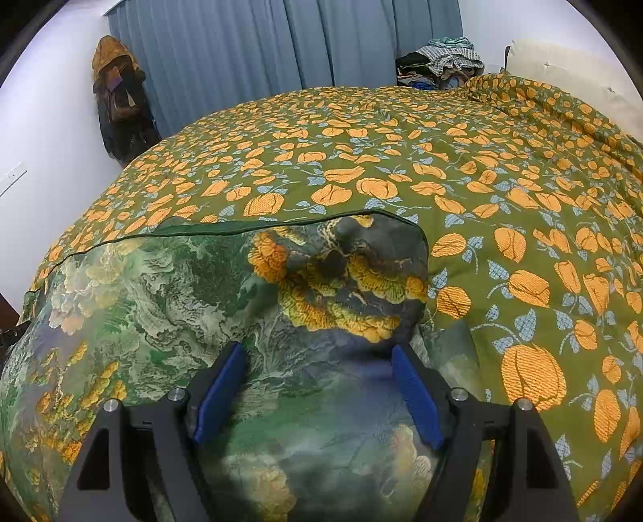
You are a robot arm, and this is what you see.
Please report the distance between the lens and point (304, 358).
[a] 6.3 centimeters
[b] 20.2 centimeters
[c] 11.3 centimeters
c
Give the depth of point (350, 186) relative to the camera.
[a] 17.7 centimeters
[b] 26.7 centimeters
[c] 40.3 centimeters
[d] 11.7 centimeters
b
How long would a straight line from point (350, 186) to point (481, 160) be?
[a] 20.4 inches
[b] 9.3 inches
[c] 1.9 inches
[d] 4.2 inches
b
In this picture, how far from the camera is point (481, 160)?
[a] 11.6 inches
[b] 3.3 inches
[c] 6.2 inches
a
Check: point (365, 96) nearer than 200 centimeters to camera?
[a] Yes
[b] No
a
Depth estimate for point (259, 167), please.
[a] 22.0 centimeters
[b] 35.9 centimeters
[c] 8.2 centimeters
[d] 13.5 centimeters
b
